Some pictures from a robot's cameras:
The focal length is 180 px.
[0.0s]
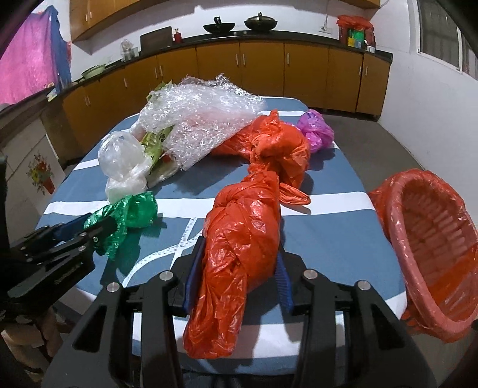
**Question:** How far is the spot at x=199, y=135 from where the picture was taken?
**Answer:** Maybe 20.3 cm.

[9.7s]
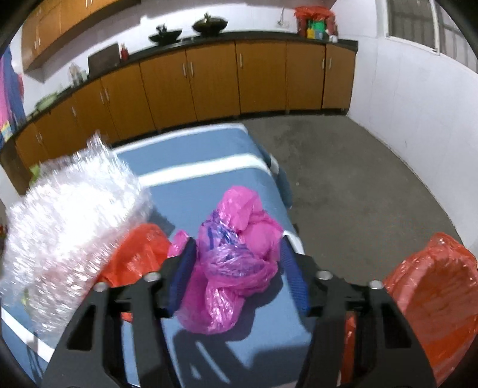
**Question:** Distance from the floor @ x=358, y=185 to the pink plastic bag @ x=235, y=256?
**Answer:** Straight line: 105.4 cm.

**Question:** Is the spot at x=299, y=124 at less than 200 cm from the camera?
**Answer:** Yes.

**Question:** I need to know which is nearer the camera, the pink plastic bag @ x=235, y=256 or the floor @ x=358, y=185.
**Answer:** Closer: the pink plastic bag

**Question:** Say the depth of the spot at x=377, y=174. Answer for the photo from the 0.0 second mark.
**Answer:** 94.1 cm or so.

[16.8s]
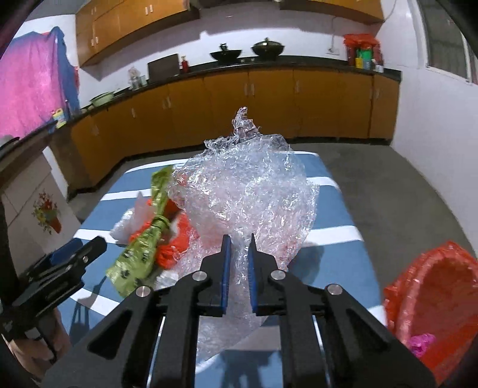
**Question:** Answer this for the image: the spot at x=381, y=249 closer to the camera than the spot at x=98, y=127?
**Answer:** Yes.

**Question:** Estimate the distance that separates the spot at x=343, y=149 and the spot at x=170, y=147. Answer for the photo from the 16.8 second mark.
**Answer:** Roughly 167.7 cm in a straight line.

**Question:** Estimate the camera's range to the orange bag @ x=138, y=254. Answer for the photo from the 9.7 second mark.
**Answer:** 12.2 cm.

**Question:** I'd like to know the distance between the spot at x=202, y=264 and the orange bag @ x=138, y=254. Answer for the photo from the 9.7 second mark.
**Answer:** Close to 5.9 cm.

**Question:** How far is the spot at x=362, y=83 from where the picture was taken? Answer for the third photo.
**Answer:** That's 113.3 cm.

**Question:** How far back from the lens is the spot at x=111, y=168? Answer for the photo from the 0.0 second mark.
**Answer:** Estimated at 16.7 cm.

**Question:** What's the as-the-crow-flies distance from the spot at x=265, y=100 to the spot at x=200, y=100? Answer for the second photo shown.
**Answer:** Approximately 54.7 cm.

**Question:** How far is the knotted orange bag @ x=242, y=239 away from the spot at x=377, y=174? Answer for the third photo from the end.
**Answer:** My estimate is 124.3 cm.

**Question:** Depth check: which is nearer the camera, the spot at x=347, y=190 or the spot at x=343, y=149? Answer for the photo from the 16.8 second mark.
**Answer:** Closer: the spot at x=347, y=190

